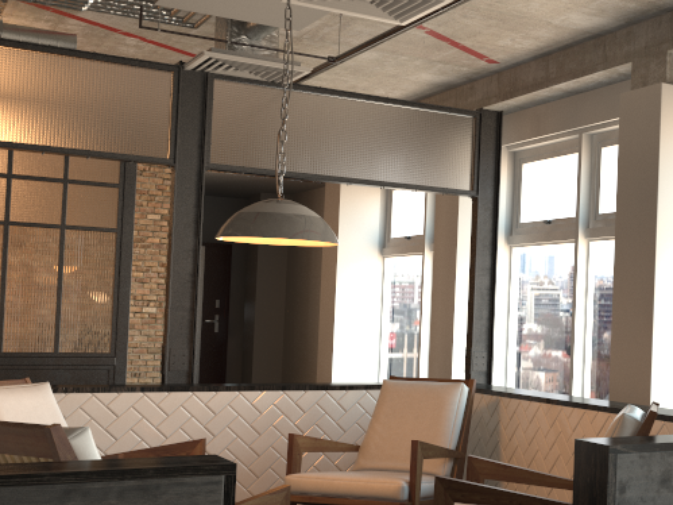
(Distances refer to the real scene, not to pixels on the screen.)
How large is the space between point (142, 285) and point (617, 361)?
659cm

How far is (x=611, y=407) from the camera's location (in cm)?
546

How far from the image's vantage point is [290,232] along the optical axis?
200 inches

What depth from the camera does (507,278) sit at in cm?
920

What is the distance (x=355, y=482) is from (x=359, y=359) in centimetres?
592

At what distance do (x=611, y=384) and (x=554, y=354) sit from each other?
170 cm

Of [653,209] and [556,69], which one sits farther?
[556,69]

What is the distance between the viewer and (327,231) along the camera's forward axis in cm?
521

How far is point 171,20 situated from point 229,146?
89 centimetres

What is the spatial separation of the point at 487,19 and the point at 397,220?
4700 millimetres

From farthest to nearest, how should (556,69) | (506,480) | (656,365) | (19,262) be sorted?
(19,262), (556,69), (656,365), (506,480)

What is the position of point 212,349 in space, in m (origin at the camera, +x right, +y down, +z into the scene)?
(-1.40, 1.19, 15.08)

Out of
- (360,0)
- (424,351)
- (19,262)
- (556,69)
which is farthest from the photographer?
(424,351)

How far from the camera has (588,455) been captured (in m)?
3.87

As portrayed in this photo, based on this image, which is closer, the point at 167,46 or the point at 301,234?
the point at 301,234

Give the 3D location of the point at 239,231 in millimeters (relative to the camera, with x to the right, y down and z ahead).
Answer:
(-371, -85, 5131)

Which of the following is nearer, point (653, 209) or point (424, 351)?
point (653, 209)

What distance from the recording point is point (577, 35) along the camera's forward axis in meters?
7.27

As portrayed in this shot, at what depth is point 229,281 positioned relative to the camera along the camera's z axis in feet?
49.8

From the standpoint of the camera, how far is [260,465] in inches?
273

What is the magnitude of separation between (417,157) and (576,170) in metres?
1.19

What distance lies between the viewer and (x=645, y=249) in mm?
6481

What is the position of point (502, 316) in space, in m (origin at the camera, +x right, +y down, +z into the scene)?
(1.28, 0.51, 9.17)
